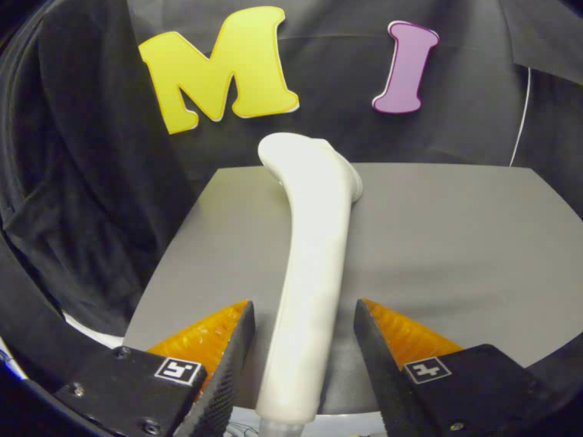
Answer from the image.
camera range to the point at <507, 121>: 19.7 inches
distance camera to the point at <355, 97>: 22.1 inches
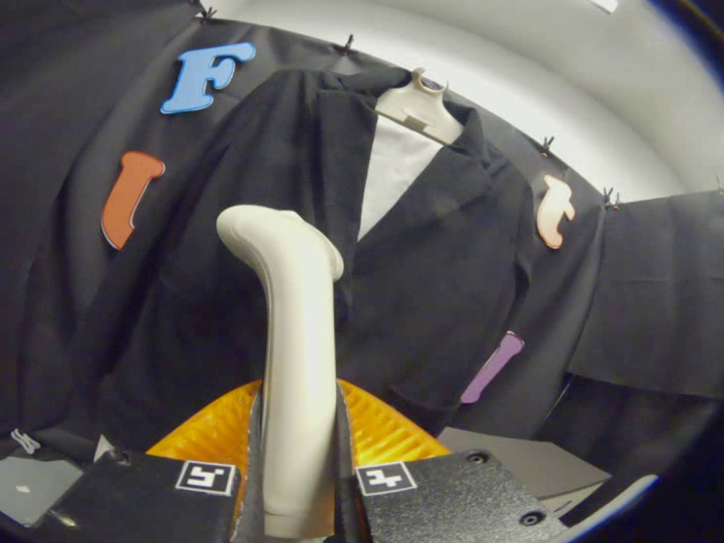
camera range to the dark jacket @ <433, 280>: 11.4 inches
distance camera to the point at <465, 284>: 11.8 inches
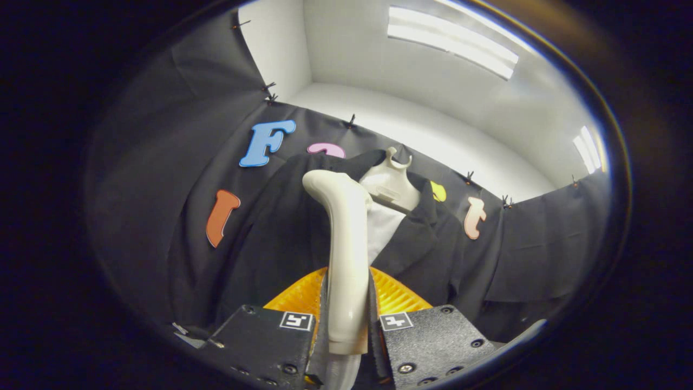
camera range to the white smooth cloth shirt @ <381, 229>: 9.6 inches
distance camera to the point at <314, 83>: 65.2 inches
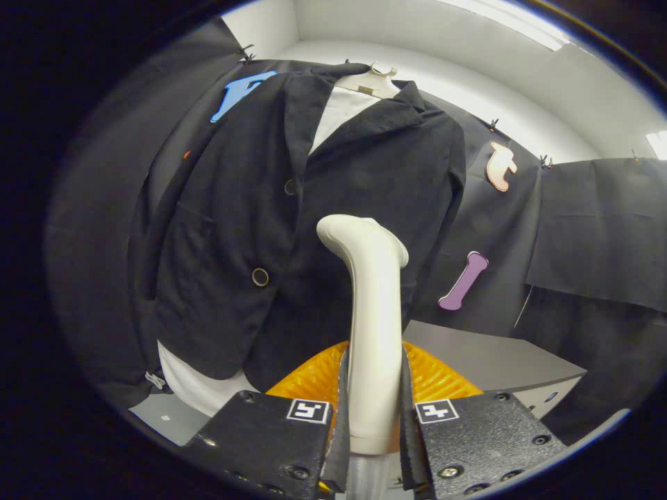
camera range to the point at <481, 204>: 30.4 inches
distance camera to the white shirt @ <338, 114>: 10.9 inches
